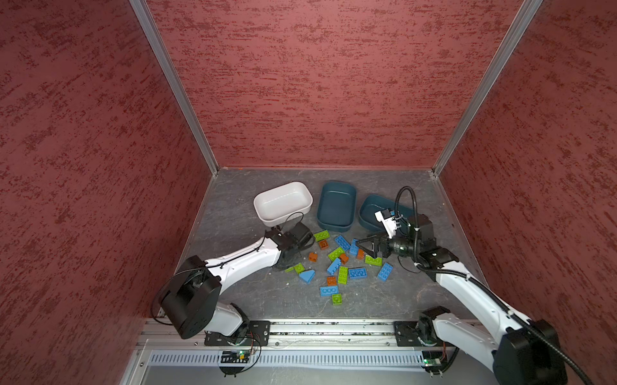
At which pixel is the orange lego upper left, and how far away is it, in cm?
(323, 244), 95.7 cm
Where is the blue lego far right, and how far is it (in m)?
(386, 271), 0.876 m
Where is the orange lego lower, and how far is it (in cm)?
(331, 281), 84.8 cm
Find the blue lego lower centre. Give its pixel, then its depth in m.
(354, 273), 0.871 m
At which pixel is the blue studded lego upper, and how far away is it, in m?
(353, 251), 0.929 m
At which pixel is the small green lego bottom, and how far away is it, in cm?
(337, 298), 84.0 cm
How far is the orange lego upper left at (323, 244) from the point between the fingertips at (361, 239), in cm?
21.3
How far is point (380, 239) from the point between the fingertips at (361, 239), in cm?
9.9
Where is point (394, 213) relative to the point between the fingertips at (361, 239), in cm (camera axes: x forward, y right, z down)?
-7.6, 8.7, -9.6
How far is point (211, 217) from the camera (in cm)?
104.7
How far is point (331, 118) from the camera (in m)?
1.041
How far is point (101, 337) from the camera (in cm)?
60.7
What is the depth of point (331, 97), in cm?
96.6
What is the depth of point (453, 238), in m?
1.000
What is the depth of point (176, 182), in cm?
94.3
